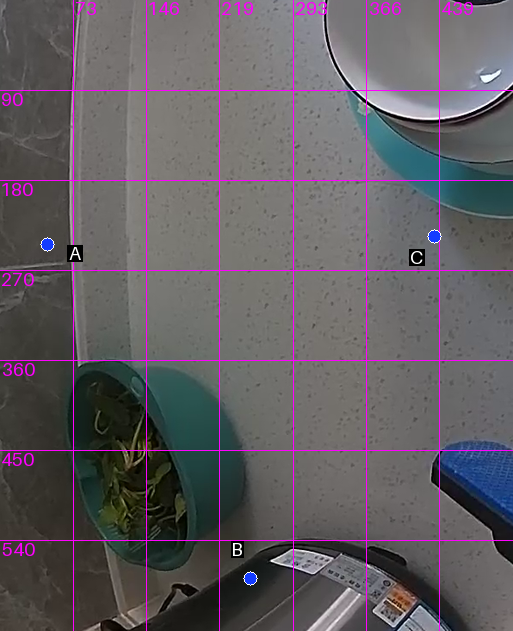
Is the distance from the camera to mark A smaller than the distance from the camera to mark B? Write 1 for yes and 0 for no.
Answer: 0
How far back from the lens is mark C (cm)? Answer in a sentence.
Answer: The range from the camera to mark C is 30.9 cm.
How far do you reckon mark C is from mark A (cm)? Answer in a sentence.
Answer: A straight line from mark C to mark A would be 35.1 cm long.
